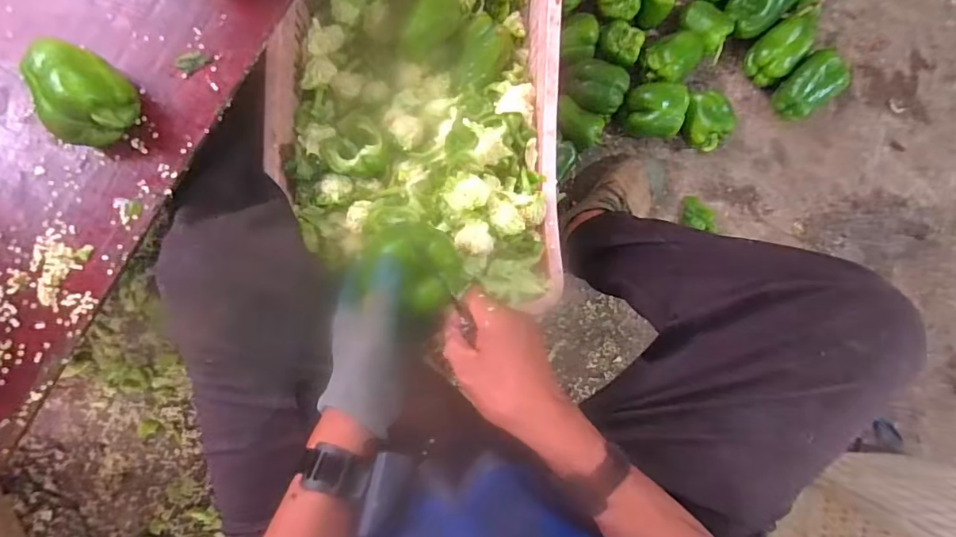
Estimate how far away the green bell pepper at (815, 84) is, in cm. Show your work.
Opposite edges: (774, 111), (845, 59)
Physical size ≈ 15.7 cm
Size in pixels = √((845 − 774)² + (111 − 59)²) = 88 px
Focal length ≈ 490 px
Depth = focal length × physical size / size in pixels = 490 × 15.7 / 88 = 87.4 cm
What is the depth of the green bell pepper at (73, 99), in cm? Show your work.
Opposite edges: (29, 92), (139, 92)
Physical size ≈ 9.7 cm
Size in pixels = 139 − 29 = 110 px
Depth = focal length × physical size / size in pixels = 490 × 9.7 / 110 = 43.2 cm
